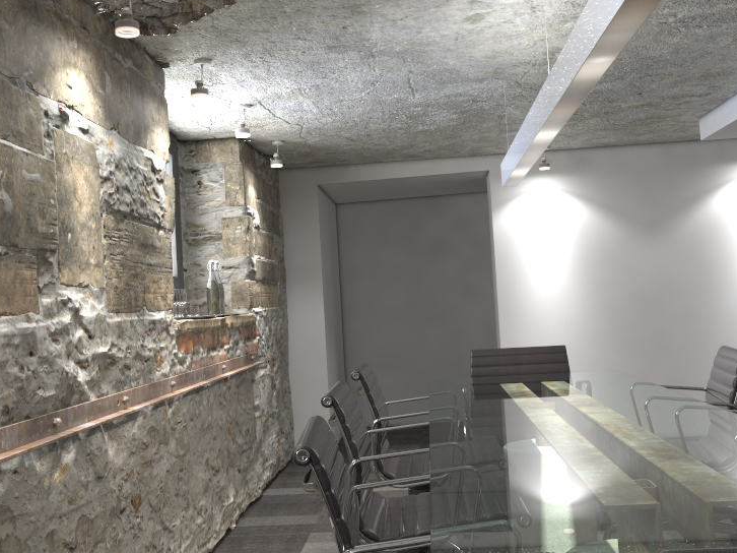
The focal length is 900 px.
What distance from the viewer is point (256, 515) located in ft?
15.8

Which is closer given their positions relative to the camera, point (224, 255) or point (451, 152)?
point (224, 255)

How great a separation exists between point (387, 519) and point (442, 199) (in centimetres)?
550

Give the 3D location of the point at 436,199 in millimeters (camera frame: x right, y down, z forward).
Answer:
(605, -689, 8081)

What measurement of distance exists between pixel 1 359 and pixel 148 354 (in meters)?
1.15

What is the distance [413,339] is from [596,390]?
4577mm

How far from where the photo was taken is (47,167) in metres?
2.54

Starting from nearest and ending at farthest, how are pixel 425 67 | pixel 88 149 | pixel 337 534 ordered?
pixel 337 534 → pixel 88 149 → pixel 425 67

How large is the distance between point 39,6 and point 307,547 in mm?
2644

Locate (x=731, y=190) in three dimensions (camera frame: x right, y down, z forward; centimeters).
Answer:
(264, -62, 658)

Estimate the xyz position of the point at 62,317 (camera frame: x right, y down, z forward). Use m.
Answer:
(-0.88, 0.12, 2.57)

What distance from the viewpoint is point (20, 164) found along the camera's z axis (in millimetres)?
2371

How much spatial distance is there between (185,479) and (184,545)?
0.26 m

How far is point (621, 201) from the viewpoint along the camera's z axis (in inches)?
261

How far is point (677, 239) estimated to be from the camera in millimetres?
6594

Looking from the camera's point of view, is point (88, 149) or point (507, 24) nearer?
point (88, 149)

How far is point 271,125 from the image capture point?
17.0 feet

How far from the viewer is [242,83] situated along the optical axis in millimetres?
4173

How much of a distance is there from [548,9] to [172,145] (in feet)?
8.50

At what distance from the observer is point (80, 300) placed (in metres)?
2.75

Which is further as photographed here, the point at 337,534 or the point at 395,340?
the point at 395,340

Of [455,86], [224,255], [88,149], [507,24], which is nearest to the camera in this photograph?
[88,149]

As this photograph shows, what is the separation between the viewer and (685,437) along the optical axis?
7.61 ft
